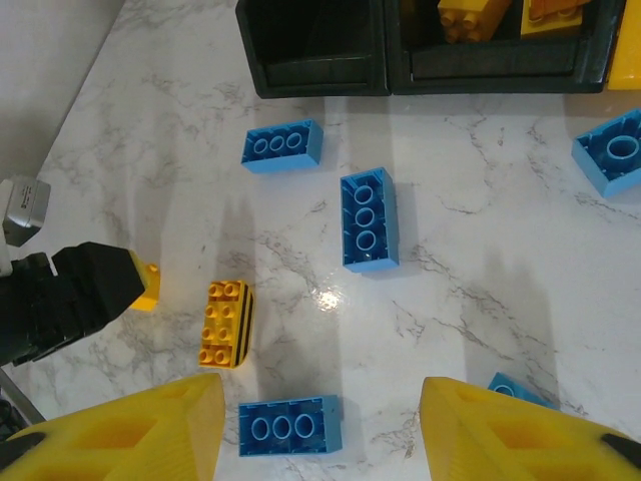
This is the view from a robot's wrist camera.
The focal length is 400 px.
> Would a robot be mistaken if it reported that the blue lego @ (606, 152) appears left of the square blue brick @ (283, 147) in the camera image?
yes
> Viewed in portrait after a clockwise quarter-turn, does the blue lego @ (606, 152) lie toward the bottom or top?
bottom
